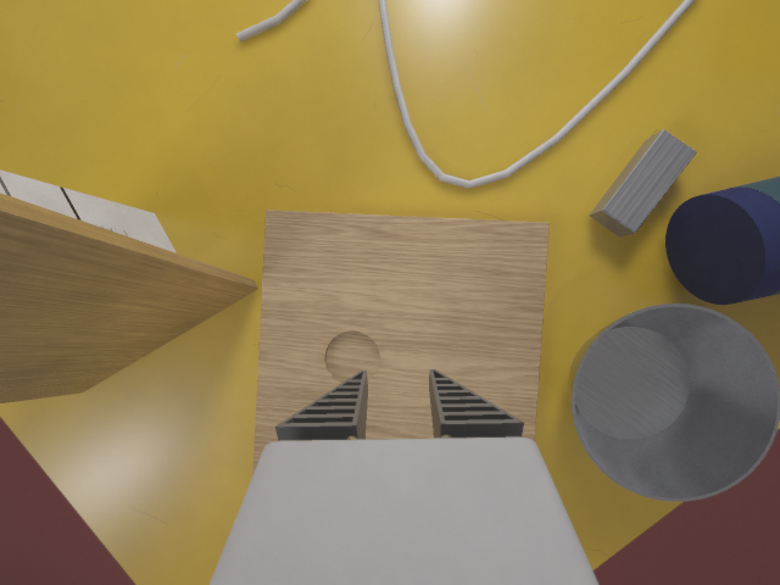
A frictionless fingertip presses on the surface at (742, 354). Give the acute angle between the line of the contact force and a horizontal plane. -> 20 deg
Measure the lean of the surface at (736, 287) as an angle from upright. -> 0 deg
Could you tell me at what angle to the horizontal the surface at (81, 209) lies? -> 90 deg
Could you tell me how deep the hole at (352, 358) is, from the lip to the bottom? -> 4 millimeters
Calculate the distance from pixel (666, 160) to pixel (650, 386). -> 136 millimeters
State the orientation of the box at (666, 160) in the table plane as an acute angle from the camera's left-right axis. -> 54 deg
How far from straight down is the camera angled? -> 4 deg
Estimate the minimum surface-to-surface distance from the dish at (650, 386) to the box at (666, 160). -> 46 millimeters
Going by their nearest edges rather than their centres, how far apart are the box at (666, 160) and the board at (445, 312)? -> 27 millimeters
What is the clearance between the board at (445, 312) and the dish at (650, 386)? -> 16 millimeters
